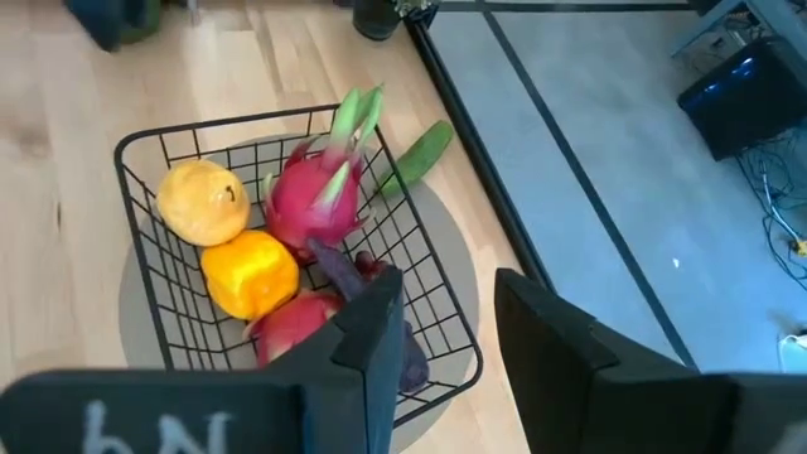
Suppose the image were accidentally flipped horizontally. Would the green cucumber then show up to the right or left of the yellow pepper near (x=249, y=278)? left
If this photo were rotated 180 degrees, would the green cucumber end up to the left or right of the lemon? left
Which side edge, left or right, could the lemon reach only after the longer sideways trip? right
If the two were slid sideways, each keeping its distance from the camera, until they overlapped in the picture, which of the yellow pepper near (x=249, y=278) or the green cucumber would be partly hidden? the green cucumber
If the image is read out row by row starting from the top, is the yellow pepper near (x=249, y=278) reached before the lemon? no
Does dragging the yellow pepper near (x=249, y=278) rightward take it away from the middle of the image? no
